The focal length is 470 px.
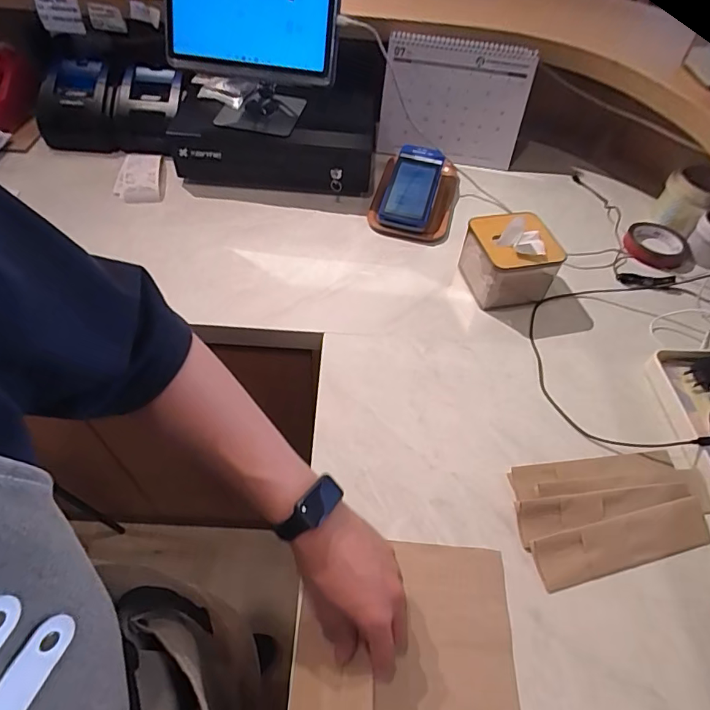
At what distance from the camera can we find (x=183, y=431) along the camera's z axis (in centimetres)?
36.6

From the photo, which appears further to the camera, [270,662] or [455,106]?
[270,662]

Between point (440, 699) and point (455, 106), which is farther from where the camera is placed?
point (455, 106)

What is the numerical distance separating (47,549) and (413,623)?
1.147 feet

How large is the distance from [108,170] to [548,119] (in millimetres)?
847

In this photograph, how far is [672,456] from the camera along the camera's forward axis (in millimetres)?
562

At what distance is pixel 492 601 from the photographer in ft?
1.514

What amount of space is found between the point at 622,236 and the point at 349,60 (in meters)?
0.568

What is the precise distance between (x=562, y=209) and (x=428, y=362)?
44.3 cm

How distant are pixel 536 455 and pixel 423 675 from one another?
0.872 ft

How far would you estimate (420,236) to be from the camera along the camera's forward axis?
0.795m

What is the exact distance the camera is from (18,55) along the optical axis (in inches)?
36.03

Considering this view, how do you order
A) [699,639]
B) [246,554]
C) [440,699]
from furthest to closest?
1. [246,554]
2. [699,639]
3. [440,699]

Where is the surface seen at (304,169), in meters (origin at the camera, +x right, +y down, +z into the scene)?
(-0.087, -0.317, 0.816)

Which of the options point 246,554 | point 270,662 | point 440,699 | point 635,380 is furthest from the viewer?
point 246,554

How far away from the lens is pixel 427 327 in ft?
2.210

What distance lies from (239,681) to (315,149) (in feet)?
2.487

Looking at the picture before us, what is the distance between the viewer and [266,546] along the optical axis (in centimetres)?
138.1

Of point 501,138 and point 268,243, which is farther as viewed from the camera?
point 501,138

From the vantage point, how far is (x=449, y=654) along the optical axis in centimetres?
43.4

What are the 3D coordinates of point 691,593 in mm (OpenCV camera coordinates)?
(345, 244, 478)

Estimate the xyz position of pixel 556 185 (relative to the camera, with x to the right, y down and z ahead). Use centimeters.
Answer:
(38.9, -32.8, 91.9)

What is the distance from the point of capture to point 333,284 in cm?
72.6
